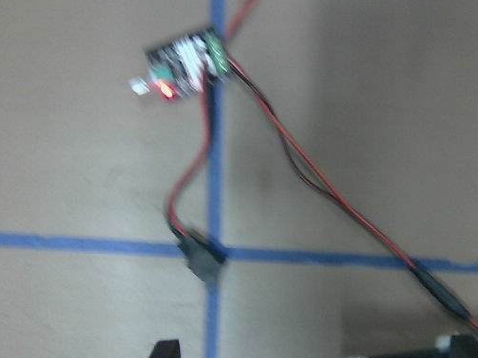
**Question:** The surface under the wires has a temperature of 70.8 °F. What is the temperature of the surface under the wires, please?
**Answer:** 70.8 °F

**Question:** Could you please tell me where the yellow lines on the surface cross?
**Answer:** The crossing lines on the surface are blue, not yellow, and they cross near the dark piece at the end of the short wires.

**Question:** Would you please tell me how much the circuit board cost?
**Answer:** I can't tell from the photo.

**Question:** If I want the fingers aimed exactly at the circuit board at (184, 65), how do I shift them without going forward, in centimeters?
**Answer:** The sideways and vertical offset from the gripper's axis to the circuit board at (184, 65) is 7.6 cm left and 12.5 cm up.

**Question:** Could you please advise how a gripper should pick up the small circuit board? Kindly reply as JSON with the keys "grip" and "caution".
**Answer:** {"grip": "Hold the board gently by its edges", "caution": "Avoid pressing on the components or pulling on the attached wires"}

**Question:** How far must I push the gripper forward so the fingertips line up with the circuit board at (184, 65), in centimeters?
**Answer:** Looking down the gripper's axis, the fingertips are behind the circuit board at (184, 65) by 14.7 cm.

